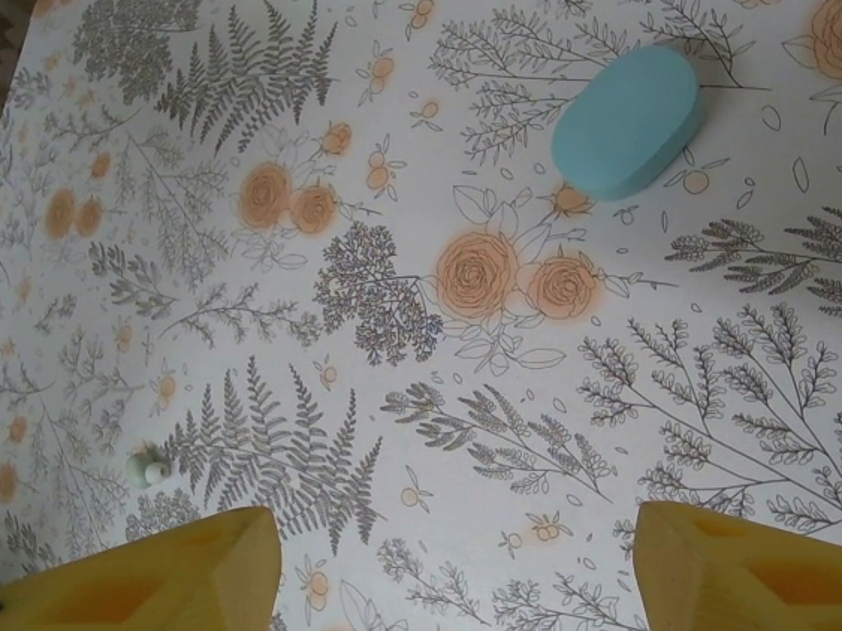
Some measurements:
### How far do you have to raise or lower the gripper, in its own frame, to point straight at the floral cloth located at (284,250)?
down: 3.5 centimetres

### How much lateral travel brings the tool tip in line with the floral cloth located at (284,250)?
left: 9.0 centimetres

